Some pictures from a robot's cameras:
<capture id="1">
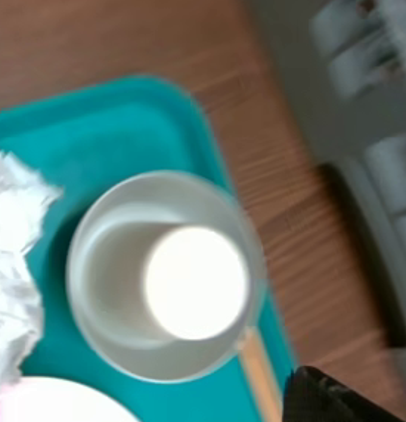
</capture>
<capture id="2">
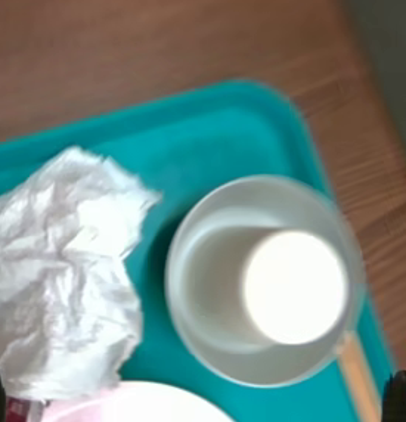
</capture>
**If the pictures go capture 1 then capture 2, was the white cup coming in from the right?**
no

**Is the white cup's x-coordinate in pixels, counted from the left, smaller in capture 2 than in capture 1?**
no

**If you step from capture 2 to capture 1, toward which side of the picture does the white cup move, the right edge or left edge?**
left edge

